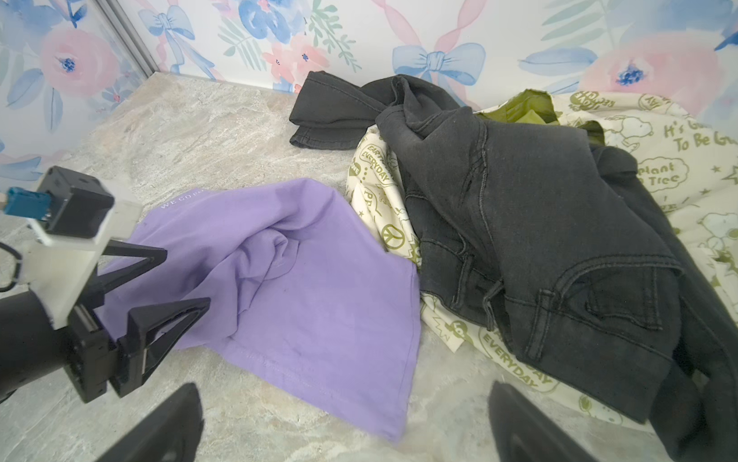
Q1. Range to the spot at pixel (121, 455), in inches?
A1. Approximately 2.3 inches.

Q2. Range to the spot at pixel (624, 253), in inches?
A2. Approximately 10.4 inches.

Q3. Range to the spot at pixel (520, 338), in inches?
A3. Approximately 11.1 inches.

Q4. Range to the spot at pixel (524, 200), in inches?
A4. Approximately 11.5 inches.

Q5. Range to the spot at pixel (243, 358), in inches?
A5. Approximately 13.6 inches.

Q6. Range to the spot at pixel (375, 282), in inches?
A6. Approximately 14.3 inches.

